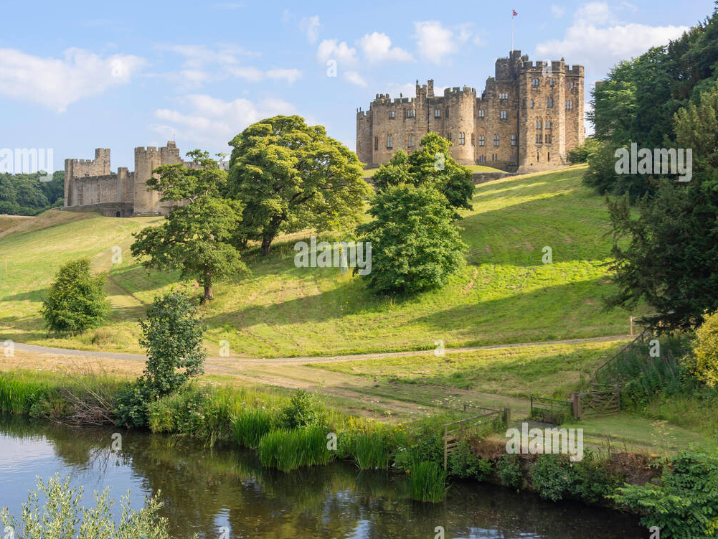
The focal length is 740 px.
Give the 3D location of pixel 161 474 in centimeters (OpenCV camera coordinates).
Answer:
(-590, 611, 2174)

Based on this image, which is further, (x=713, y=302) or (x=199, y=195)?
(x=199, y=195)

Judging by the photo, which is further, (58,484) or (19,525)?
(19,525)

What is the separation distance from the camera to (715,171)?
78.9 feet

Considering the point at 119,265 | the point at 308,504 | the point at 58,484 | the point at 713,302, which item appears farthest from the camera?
the point at 119,265

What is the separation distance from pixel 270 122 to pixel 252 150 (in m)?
4.25

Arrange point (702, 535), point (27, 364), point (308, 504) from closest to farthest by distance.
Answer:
point (702, 535) < point (308, 504) < point (27, 364)

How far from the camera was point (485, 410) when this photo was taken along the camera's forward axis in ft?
75.4

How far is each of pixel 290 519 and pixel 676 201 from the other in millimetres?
16584

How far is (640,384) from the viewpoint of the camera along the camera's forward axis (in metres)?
23.6

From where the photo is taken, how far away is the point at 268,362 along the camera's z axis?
115 ft

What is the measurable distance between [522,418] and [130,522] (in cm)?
1300

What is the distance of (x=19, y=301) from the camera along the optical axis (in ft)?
168

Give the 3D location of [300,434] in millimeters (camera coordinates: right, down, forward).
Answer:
(-1802, 5046, 22511)

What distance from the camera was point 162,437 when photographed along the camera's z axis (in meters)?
25.7

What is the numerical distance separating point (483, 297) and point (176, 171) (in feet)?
70.8

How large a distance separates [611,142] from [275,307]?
99.3 feet

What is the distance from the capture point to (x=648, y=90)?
1969 inches

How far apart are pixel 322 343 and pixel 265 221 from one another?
15.9m

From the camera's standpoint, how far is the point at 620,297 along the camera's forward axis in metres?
27.1

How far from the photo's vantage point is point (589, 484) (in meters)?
18.4

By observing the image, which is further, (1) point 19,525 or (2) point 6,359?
(2) point 6,359

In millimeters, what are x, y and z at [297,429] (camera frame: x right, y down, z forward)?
(-1915, 4957, 22807)
